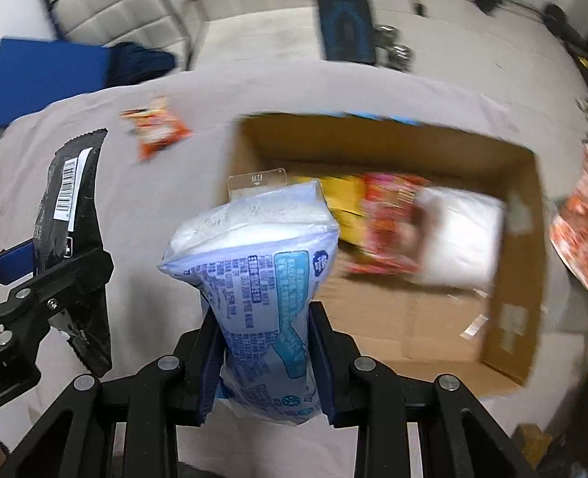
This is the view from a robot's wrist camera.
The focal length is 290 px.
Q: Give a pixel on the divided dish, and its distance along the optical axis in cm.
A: No divided dish visible.
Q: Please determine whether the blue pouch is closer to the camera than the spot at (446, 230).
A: Yes.
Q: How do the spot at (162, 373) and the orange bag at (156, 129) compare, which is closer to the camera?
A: The spot at (162, 373).
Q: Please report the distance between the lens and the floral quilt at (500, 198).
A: Can't see any floral quilt.
